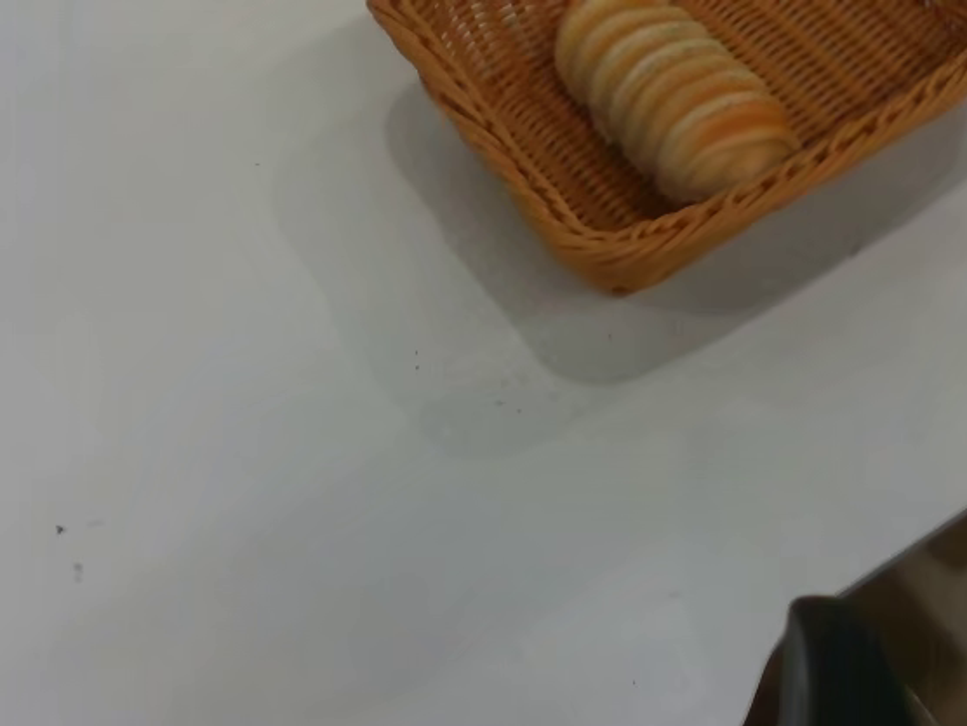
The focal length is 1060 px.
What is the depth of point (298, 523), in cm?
45.4
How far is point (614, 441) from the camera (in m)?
0.463
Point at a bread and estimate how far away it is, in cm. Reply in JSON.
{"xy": [666, 94], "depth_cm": 45.4}
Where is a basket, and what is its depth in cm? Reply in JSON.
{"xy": [860, 70], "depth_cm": 52.6}
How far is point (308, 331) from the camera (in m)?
0.492
